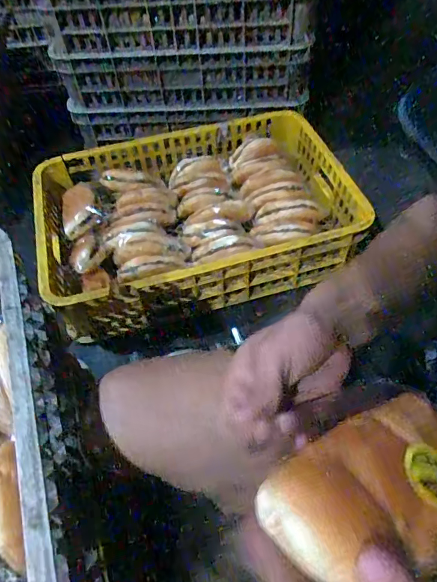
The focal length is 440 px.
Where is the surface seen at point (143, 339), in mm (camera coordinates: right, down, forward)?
(-151, 97, 879)

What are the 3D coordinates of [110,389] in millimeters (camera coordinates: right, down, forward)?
(-100, 91, 403)

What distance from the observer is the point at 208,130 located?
108.7 centimetres

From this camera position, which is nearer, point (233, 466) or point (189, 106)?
point (233, 466)

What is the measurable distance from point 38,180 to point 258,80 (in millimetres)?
580

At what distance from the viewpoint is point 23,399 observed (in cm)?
32.3

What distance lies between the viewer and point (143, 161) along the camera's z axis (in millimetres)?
1078

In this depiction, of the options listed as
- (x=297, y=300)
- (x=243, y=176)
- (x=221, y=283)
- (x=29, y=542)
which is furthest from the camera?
(x=243, y=176)

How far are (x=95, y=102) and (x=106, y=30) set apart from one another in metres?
0.169

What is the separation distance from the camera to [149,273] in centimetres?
83.5

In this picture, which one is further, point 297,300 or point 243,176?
point 243,176

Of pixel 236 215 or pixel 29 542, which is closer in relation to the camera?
pixel 29 542

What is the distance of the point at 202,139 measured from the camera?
1.085 meters

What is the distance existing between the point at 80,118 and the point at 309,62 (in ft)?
1.951

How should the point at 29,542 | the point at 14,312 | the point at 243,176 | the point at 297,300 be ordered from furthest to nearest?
the point at 243,176, the point at 297,300, the point at 14,312, the point at 29,542

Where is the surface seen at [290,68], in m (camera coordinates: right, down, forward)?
(0.173, -0.534, 1.045)

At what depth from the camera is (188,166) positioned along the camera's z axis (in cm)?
107.6

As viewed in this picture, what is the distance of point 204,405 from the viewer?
1.290ft

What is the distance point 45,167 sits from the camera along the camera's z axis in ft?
3.173

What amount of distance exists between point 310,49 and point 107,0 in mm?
475

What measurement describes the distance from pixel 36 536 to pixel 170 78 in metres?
1.057

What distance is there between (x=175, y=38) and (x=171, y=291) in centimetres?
62.1

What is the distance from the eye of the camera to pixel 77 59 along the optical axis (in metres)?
1.020
